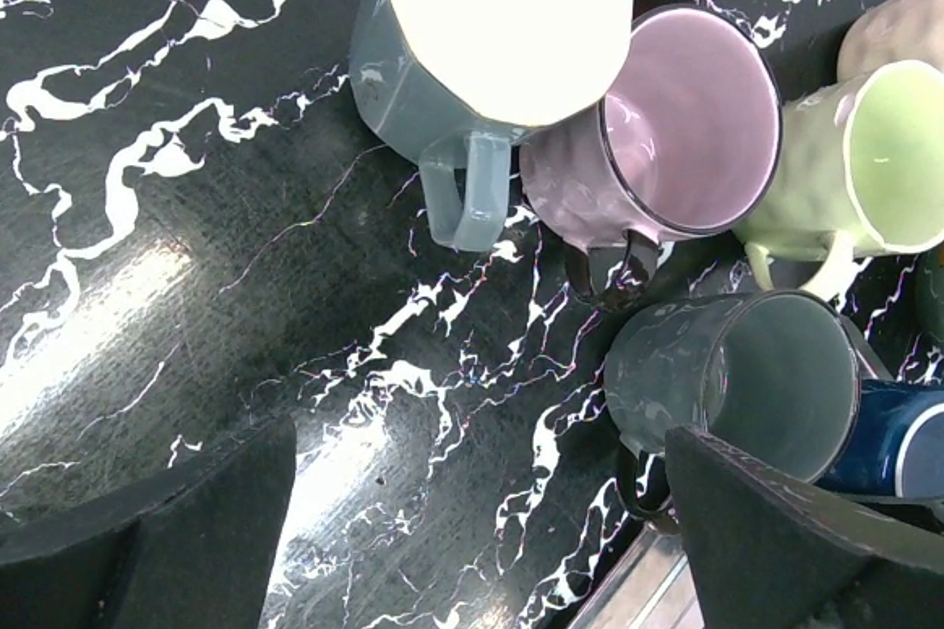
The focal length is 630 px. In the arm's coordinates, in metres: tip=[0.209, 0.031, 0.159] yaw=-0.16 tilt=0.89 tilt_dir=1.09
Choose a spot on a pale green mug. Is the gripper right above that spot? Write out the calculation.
Pale green mug: pixel (879, 162)
Going straight down, the gripper lands at: (368, 382)
Gap right in the image ≈ 0.255 m
Gap up in the image ≈ 0.114 m
Image right, in the arm's axes = (cos(yaw), sin(yaw)) = (cos(-0.16), sin(-0.16)) = (0.987, -0.159)
Image up, in the arm's axes = (-sin(yaw), cos(yaw)) = (0.159, 0.987)
Move = gap right × image right + gap up × image up = 0.255 × (0.987, -0.159) + 0.114 × (0.159, 0.987) = (0.270, 0.072) m
Goal = tip + move = (0.209, 0.031) + (0.270, 0.072) = (0.479, 0.103) m
Distance to move = √(0.270² + 0.072²) = 0.279 m
Lined up (within 0.02 m)? 0.279 ≥ 0.02, so no
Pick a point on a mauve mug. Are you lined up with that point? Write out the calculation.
Mauve mug: pixel (685, 130)
Going straight down, the gripper lands at: (368, 382)
Gap right in the image ≈ 0.144 m
Gap up in the image ≈ 0.122 m
Image right, in the arm's axes = (cos(yaw), sin(yaw)) = (cos(-0.16), sin(-0.16)) = (0.987, -0.159)
Image up, in the arm's axes = (-sin(yaw), cos(yaw)) = (0.159, 0.987)
Move = gap right × image right + gap up × image up = 0.144 × (0.987, -0.159) + 0.122 × (0.159, 0.987) = (0.162, 0.098) m
Goal = tip + move = (0.209, 0.031) + (0.162, 0.098) = (0.371, 0.129) m
Distance to move = √(0.162² + 0.098²) = 0.189 m
Lined up (within 0.02 m)? 0.189 ≥ 0.02, so no
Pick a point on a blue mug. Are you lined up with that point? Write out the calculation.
Blue mug: pixel (912, 441)
Going straight down, the gripper lands at: (368, 382)
Gap right in the image ≈ 0.245 m
Gap up in the image ≈ -0.027 m
Image right, in the arm's axes = (cos(yaw), sin(yaw)) = (cos(-0.16), sin(-0.16)) = (0.987, -0.159)
Image up, in the arm's axes = (-sin(yaw), cos(yaw)) = (0.159, 0.987)
Move = gap right × image right + gap up × image up = 0.245 × (0.987, -0.159) + (-0.027) × (0.159, 0.987) = (0.238, -0.066) m
Goal = tip + move = (0.209, 0.031) + (0.238, -0.066) = (0.447, -0.035) m
Distance to move = √(0.238² + (-0.066)²) = 0.247 m
Lined up (within 0.02 m)? 0.247 ≥ 0.02, so no
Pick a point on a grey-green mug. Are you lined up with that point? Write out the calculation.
Grey-green mug: pixel (733, 373)
Going straight down, the gripper lands at: (368, 382)
Gap right in the image ≈ 0.199 m
Gap up in the image ≈ 0.002 m
Image right, in the arm's axes = (cos(yaw), sin(yaw)) = (cos(-0.16), sin(-0.16)) = (0.987, -0.159)
Image up, in the arm's axes = (-sin(yaw), cos(yaw)) = (0.159, 0.987)
Move = gap right × image right + gap up × image up = 0.199 × (0.987, -0.159) + 0.002 × (0.159, 0.987) = (0.197, -0.030) m
Goal = tip + move = (0.209, 0.031) + (0.197, -0.030) = (0.406, 0.001) m
Distance to move = √(0.197² + (-0.030)²) = 0.199 m
Lined up (within 0.02 m)? 0.199 ≥ 0.02, so no
